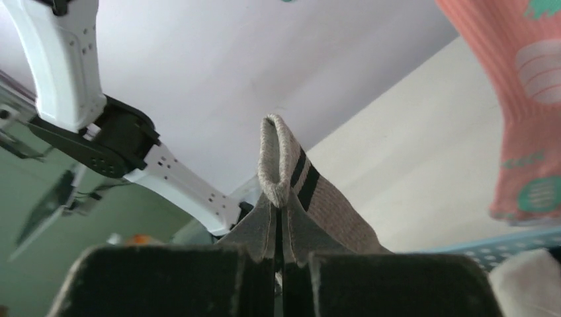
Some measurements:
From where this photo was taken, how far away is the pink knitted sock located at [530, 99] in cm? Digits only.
16.1
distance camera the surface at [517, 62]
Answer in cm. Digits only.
14.5
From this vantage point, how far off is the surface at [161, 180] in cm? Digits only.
43.1
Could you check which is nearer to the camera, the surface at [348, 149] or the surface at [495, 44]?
surface at [495, 44]
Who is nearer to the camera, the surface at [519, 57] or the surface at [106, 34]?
surface at [519, 57]
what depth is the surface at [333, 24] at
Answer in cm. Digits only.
66.1
